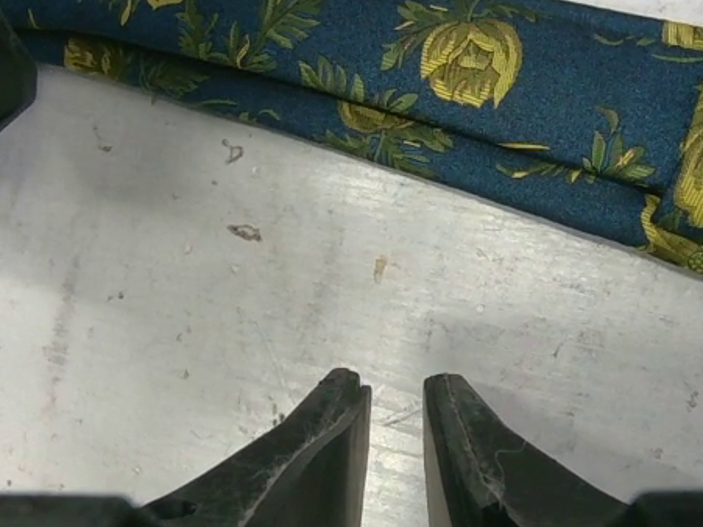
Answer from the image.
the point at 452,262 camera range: 0.18 m
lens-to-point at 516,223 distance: 0.17 m
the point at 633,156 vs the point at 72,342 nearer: the point at 633,156
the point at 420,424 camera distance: 0.18 m
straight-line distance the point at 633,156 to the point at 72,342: 0.17 m
